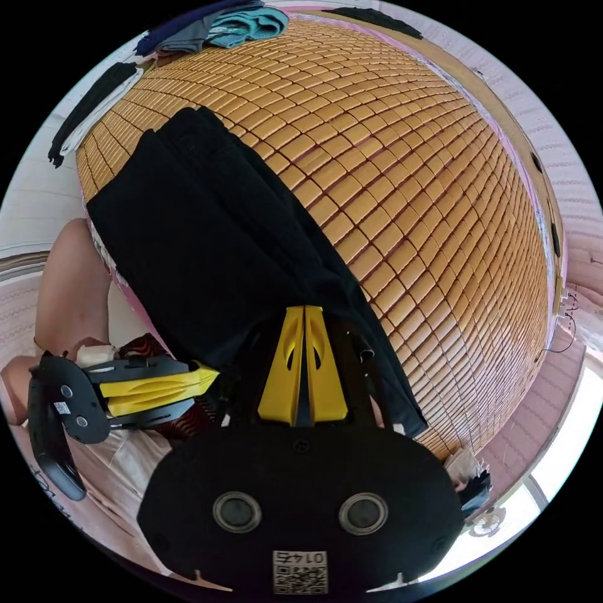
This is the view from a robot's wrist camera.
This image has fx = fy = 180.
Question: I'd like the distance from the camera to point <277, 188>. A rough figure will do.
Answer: Approximately 16 cm.

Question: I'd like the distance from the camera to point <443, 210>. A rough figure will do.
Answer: Approximately 18 cm.

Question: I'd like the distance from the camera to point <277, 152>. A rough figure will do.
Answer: Approximately 16 cm.

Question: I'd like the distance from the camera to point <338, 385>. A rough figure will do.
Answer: Approximately 7 cm.

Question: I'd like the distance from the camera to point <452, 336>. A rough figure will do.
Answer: Approximately 22 cm.

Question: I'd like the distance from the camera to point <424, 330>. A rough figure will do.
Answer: Approximately 22 cm.

